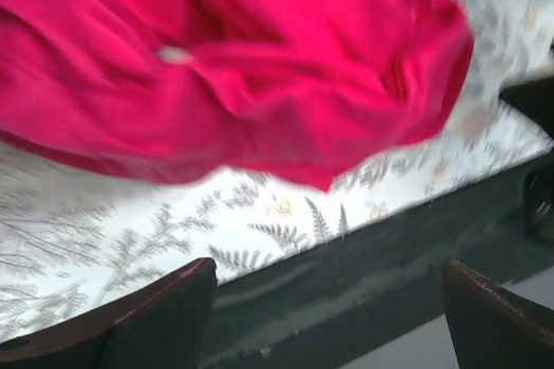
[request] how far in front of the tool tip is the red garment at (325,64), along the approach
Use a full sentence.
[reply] Counting only the direction the gripper points, the red garment at (325,64) is ahead of the jaw tips by 8.2 cm.
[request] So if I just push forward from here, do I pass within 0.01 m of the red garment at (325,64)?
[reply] No
